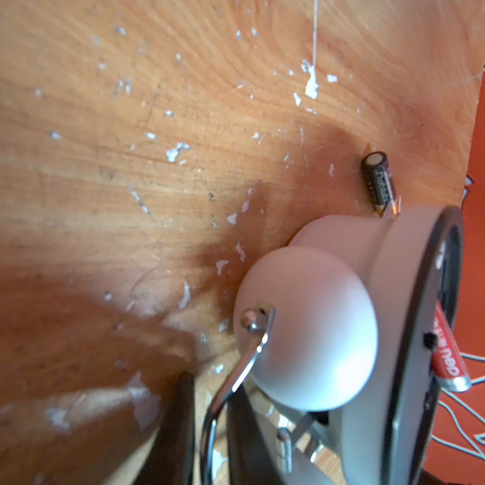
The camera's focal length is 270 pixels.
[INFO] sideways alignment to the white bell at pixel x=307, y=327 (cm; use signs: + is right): 2.6
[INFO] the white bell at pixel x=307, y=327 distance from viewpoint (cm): 7.4
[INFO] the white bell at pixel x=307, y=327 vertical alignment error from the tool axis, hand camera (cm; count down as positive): -3.3
